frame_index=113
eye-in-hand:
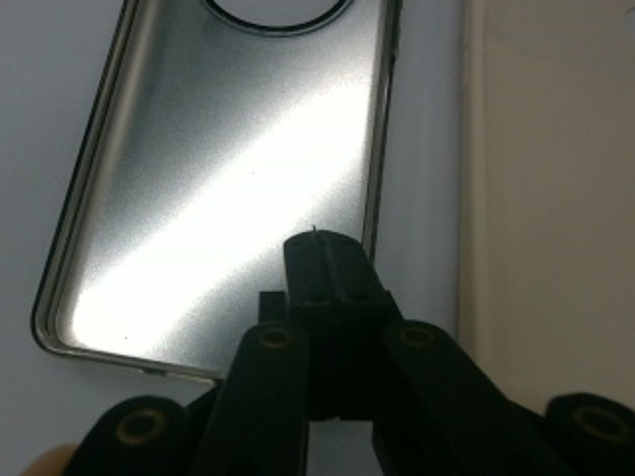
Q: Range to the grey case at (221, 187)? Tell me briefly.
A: Close to 120 mm.
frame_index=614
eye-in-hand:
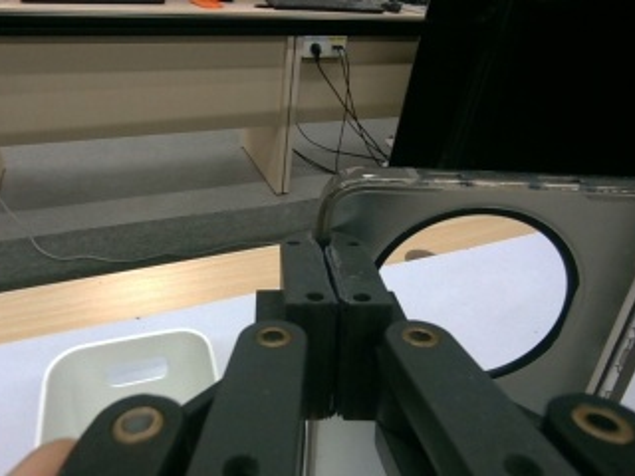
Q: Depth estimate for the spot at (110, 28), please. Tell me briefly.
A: Depth: 1065 mm.
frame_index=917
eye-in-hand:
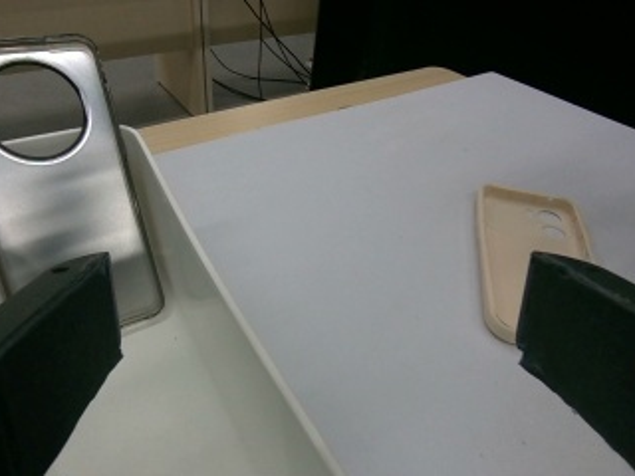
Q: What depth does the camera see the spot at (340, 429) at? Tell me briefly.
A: 223 mm or so.
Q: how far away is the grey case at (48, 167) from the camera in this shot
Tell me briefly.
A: 225 mm, roughly.
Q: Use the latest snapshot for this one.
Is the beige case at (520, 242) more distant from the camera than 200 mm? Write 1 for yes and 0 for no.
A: 1
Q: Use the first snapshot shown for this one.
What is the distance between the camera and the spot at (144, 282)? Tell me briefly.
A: It's roughly 110 mm from the lens.
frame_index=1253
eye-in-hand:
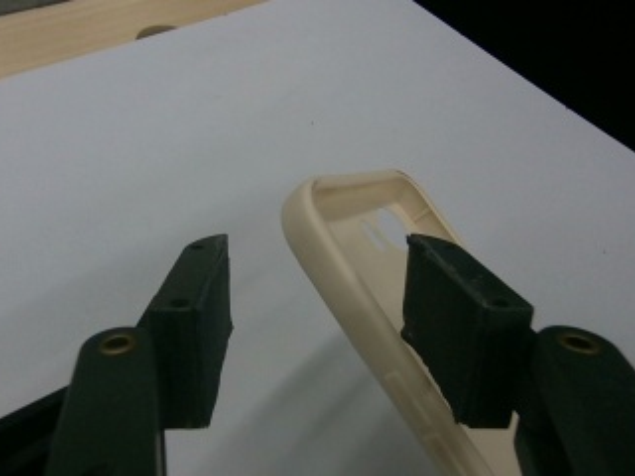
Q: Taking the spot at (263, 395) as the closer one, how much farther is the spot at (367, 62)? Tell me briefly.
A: Around 173 mm deeper.
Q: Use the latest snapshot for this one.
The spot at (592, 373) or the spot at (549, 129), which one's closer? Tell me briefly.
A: The spot at (592, 373) sits closer.
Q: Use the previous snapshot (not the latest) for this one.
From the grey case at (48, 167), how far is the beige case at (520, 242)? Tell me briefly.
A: They're about 339 mm apart.
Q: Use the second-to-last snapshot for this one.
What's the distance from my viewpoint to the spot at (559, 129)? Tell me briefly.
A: It's roughly 524 mm from the lens.
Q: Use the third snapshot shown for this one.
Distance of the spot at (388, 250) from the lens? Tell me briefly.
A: Looks like 332 mm.
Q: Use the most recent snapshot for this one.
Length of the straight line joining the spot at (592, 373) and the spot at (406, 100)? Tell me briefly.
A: About 321 mm apart.
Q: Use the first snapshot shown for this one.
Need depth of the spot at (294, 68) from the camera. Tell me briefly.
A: It's roughly 133 mm from the lens.
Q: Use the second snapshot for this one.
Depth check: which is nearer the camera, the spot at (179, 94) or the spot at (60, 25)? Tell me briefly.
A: The closer one is the spot at (60, 25).
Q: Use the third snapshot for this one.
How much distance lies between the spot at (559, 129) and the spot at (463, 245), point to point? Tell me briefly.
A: My estimate is 276 mm.
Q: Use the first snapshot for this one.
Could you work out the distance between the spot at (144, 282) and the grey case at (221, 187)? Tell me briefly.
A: roughly 33 mm
